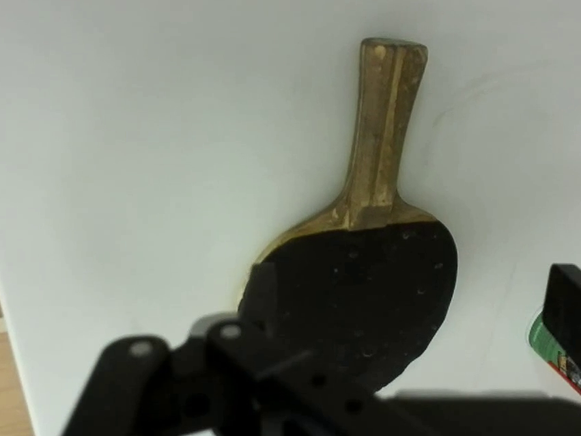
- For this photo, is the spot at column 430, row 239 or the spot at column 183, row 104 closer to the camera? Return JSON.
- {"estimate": "spot at column 183, row 104"}
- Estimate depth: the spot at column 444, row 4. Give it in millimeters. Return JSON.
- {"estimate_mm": 253}
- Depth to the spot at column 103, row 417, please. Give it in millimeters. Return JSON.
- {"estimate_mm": 89}
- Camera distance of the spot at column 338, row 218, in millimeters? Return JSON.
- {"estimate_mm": 276}
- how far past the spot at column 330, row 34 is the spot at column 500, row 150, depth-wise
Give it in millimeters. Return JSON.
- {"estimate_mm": 75}
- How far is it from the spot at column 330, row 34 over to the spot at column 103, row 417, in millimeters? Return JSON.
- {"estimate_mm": 200}
